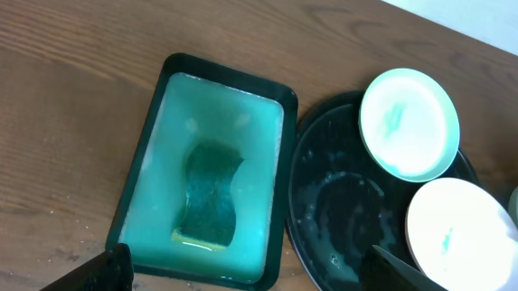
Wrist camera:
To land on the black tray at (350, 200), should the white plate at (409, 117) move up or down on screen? down
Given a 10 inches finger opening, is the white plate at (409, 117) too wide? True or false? False.
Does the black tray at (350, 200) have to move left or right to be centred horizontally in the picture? left
